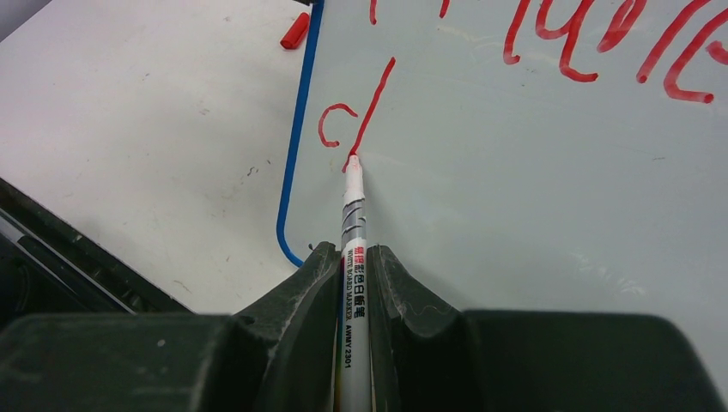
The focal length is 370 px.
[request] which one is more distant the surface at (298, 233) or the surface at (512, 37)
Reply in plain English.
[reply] The surface at (298, 233), by depth.
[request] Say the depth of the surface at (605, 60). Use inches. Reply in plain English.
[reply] I'd estimate 5.0 inches.
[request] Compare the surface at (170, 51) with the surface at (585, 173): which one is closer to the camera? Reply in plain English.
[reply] Going with the surface at (585, 173).
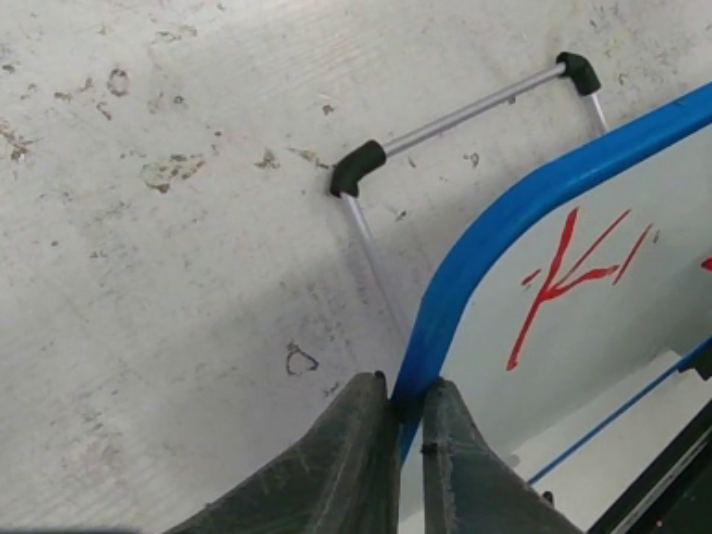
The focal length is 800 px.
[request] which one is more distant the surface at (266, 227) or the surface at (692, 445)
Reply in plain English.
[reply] The surface at (692, 445), by depth.
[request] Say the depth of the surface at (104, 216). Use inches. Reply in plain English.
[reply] I'd estimate 10.3 inches.
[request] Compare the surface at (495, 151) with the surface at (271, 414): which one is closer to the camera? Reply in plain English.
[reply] Going with the surface at (271, 414).
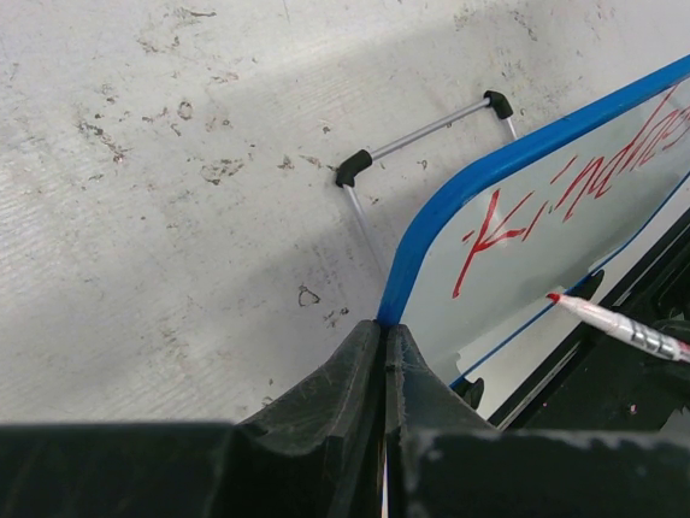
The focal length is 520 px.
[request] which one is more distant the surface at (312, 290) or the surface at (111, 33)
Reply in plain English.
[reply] The surface at (312, 290), by depth.
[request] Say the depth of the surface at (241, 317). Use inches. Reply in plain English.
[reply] I'd estimate 10.6 inches.
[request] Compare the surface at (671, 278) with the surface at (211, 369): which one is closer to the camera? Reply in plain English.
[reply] Going with the surface at (211, 369).
